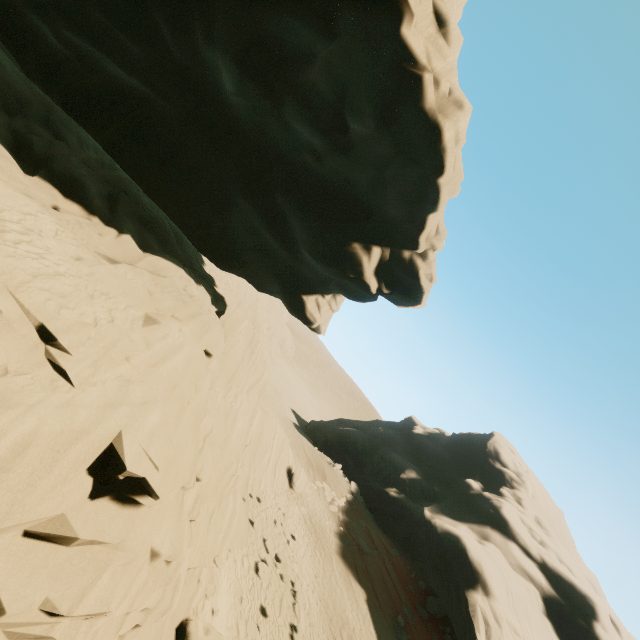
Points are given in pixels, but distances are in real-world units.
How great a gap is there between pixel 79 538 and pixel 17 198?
592 cm

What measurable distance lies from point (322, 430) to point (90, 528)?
43900 millimetres

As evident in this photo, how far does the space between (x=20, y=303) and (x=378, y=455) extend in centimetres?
4151

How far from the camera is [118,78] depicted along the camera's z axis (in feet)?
27.5

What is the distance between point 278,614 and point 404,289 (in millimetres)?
14909

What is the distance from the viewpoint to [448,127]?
6.69m

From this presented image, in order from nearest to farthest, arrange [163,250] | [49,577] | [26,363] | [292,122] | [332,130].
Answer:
[26,363] → [49,577] → [332,130] → [292,122] → [163,250]

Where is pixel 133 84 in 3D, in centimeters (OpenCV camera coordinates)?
(-495, -625, 849)

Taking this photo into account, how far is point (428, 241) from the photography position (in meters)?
10.2

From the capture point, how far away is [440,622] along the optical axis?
72.0 ft

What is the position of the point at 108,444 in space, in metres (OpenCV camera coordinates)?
(-3.23, 1.90, 4.88)

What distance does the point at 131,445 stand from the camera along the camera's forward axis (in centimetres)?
511

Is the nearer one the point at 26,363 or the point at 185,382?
the point at 26,363

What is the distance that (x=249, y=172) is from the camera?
9680 mm

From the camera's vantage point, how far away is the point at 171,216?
1195cm

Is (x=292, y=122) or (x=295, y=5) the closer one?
(x=295, y=5)

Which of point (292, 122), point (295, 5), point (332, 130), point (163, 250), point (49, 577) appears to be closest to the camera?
point (49, 577)

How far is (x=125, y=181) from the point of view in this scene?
11648 millimetres

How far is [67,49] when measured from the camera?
7.20m

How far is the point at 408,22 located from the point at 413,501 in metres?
37.0

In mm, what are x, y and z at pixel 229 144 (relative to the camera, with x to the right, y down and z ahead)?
(-2638, -5116, 9328)

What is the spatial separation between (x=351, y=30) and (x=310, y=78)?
1502mm

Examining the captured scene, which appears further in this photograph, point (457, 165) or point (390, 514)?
point (390, 514)
